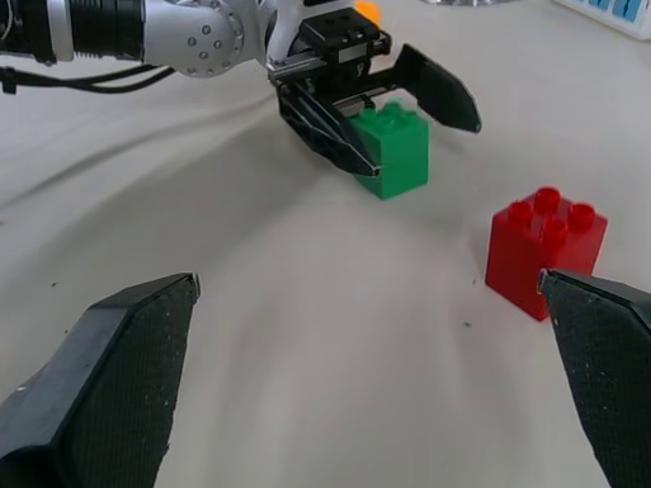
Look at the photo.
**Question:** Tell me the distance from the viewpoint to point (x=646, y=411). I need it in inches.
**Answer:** Approx. 2.6 in

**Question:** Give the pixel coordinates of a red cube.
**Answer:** (x=546, y=249)

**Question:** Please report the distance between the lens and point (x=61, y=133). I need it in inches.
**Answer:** Approx. 15.7 in

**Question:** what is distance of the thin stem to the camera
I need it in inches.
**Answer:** No thin stem in view

